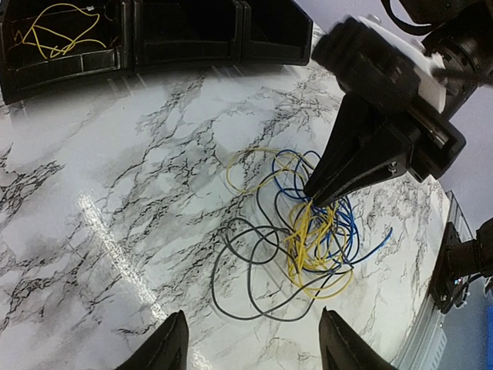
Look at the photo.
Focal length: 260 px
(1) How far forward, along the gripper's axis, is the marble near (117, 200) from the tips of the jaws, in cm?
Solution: Approximately 10.1 cm.
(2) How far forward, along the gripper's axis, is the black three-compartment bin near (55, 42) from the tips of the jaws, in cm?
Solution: Approximately 18.2 cm.
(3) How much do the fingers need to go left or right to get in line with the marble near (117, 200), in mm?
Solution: Left: 106 mm.
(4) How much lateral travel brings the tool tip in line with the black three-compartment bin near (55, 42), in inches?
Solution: Left: 8.5 in.
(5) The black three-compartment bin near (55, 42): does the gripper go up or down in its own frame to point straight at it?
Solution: Up.
